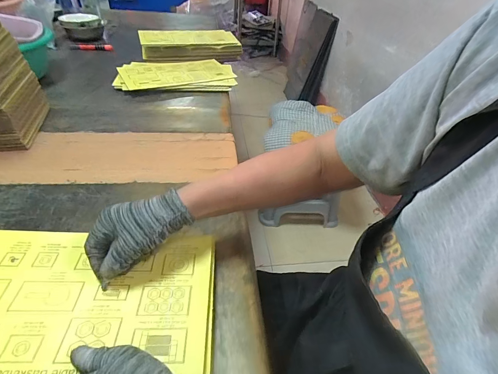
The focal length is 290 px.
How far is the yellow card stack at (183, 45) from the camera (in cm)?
93.9
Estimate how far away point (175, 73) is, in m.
0.81
